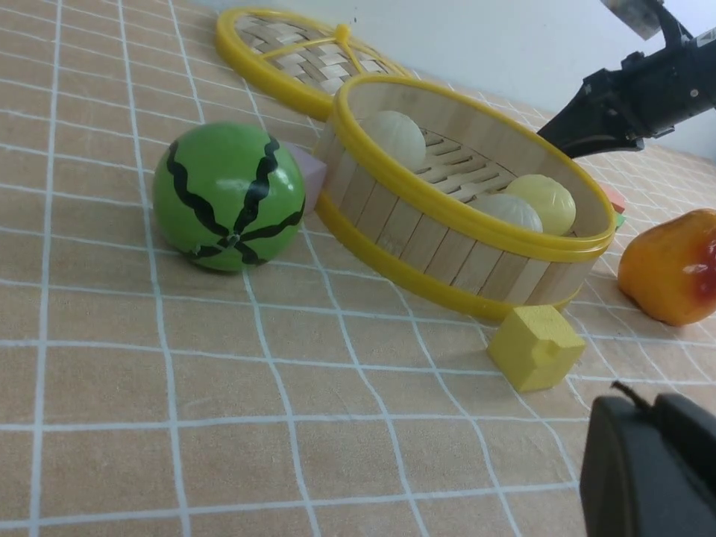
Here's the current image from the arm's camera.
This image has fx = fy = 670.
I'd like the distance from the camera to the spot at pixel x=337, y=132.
The spot at pixel x=337, y=132 sits about 43.3 cm away.
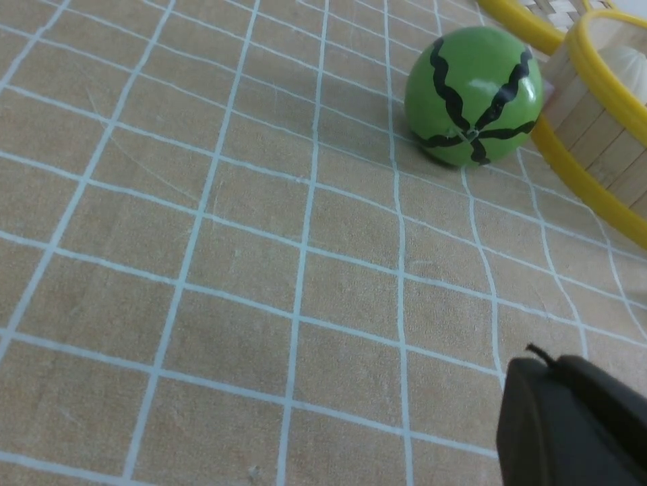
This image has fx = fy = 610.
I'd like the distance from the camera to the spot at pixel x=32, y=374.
The spot at pixel x=32, y=374 sits about 18.8 cm away.
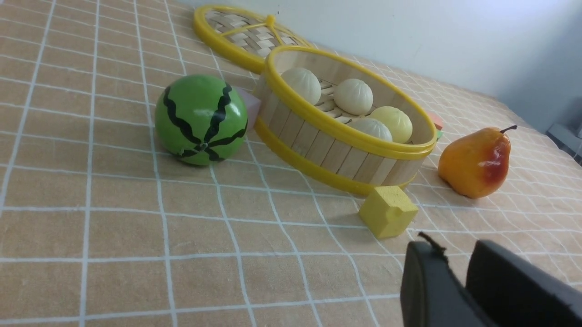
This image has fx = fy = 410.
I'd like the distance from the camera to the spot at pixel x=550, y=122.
The spot at pixel x=550, y=122 sits about 124.5 cm away.
